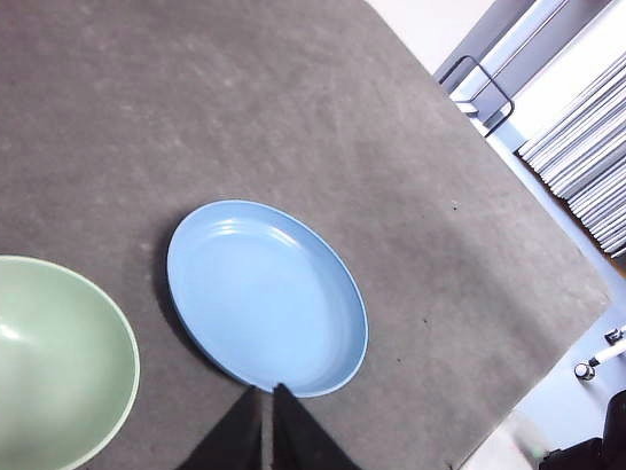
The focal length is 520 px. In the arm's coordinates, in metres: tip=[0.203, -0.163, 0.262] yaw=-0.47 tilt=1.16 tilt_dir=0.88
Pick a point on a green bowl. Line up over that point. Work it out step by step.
Green bowl: at (8, 367)
Going straight down, the gripper lands: below the picture
Offset right in the picture ≈ -0.073 m
Offset up in the picture ≈ 0.124 m
Picture right, in the arm's axes = (cos(yaw), sin(yaw)) = (cos(-0.47), sin(-0.47)) = (0.892, -0.453)
Picture up, in the arm's axes = (-sin(yaw), cos(yaw)) = (0.453, 0.892)
Move = offset right × picture right + offset up × picture up = -0.073 × (0.892, -0.453) + 0.124 × (0.453, 0.892) = (-0.009, 0.144) m
New position = tip + move = (0.203, -0.163) + (-0.009, 0.144) = (0.194, -0.019) m
Length of the move = √((-0.009)² + 0.144²) = 0.144 m
Lined up already (within 0.02 m)? 0.144 ≥ 0.02, so no
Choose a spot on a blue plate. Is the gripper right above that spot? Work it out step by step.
Blue plate: at (265, 296)
Going straight down, the gripper lands: below the picture
Offset right in the picture ≈ 0.106 m
Offset up in the picture ≈ 0.246 m
Picture right, in the arm's axes = (cos(yaw), sin(yaw)) = (cos(-0.47), sin(-0.47)) = (0.892, -0.453)
Picture up, in the arm's axes = (-sin(yaw), cos(yaw)) = (0.453, 0.892)
Move = offset right × picture right + offset up × picture up = 0.106 × (0.892, -0.453) + 0.246 × (0.453, 0.892) = (0.206, 0.171) m
New position = tip + move = (0.203, -0.163) + (0.206, 0.171) = (0.409, 0.008) m
Length of the move = √(0.206² + 0.171²) = 0.268 m
Lined up (within 0.02 m)? 0.268 ≥ 0.02, so no
